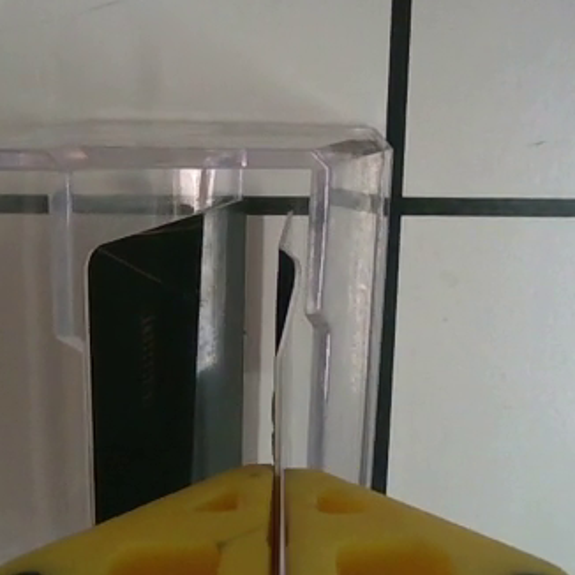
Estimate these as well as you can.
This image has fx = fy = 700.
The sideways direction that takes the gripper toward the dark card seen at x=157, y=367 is left.
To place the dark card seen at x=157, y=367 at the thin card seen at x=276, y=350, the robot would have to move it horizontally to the right in the image.
